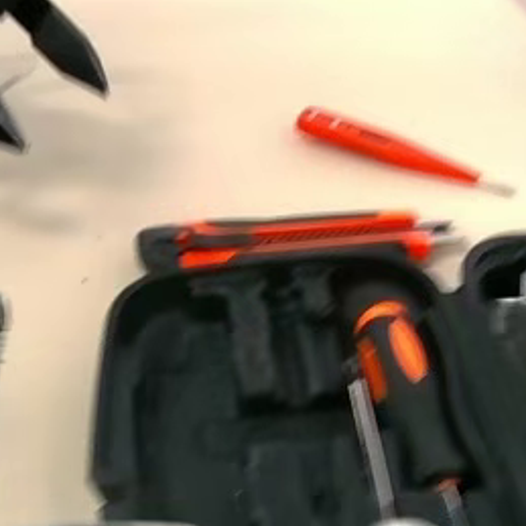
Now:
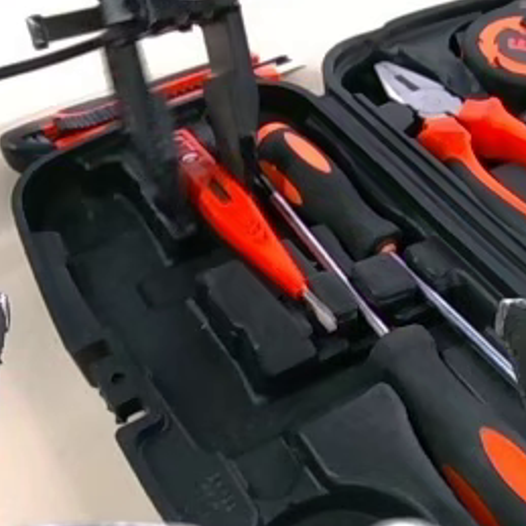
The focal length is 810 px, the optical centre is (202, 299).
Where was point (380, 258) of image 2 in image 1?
[430, 497]
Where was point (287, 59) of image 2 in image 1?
[447, 228]
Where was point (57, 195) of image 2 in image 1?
[160, 311]
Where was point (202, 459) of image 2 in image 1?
out of view
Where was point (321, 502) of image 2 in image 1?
out of view
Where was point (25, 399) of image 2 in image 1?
[53, 501]
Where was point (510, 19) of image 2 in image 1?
out of view
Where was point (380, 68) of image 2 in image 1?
out of view
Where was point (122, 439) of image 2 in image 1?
out of view
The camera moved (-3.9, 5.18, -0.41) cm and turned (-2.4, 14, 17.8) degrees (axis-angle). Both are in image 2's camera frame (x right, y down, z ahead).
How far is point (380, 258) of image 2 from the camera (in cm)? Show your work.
Match in image 1: (430, 497)
Lens distortion: small
With the camera's turn undone = (430, 497) rotated by (2.4, -14, -17.8) degrees = (270, 409)
Parallax in y = 409 - 258 = 151 px
Pixels from centre = 409 - 299 = 110 px
Depth = (focal length × move down - pixels from centre × move ahead) / parallax = (810 × 5.18 - 110 × (-0.41)) / 151 = (4195.8 - (-45.1)) / 151 = 4240.9 / 151 = 28.1 cm
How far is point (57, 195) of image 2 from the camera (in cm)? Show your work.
Match in image 1: (160, 311)
Lens distortion: small
With the camera's turn undone = (160, 311) rotated by (2.4, -14, -17.8) degrees = (-41, 322)
Parallax in y = 322 - 195 = 127 px
Pixels from centre = 322 - 299 = 23 px
Depth = (focal length × move down - pixels from centre × move ahead) / parallax = (810 × 5.18 - 23 × (-0.41)) / 127 = (4195.8 - (-9.43)) / 127 = 4205.23 / 127 = 33.1 cm
